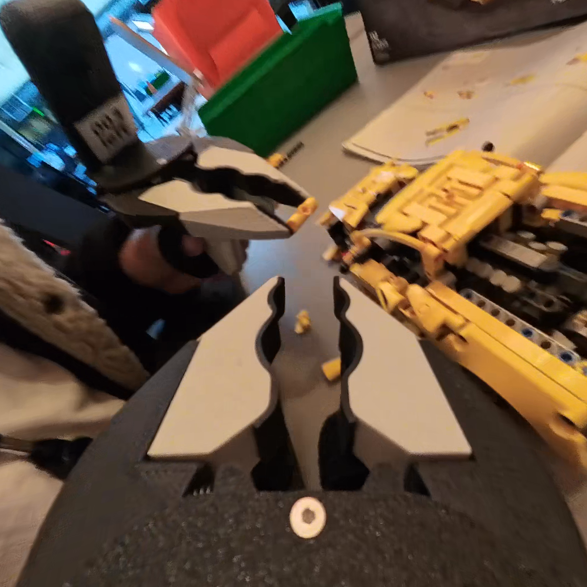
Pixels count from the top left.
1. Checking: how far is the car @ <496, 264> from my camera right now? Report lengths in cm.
approximately 15.7 centimetres
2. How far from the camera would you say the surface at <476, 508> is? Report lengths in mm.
approximately 49 millimetres
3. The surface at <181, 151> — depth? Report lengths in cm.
approximately 22.3 centimetres
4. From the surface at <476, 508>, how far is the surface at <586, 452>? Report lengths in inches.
approximately 3.3 inches
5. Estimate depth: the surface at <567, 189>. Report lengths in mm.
approximately 148 millimetres
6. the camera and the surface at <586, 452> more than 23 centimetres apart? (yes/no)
no
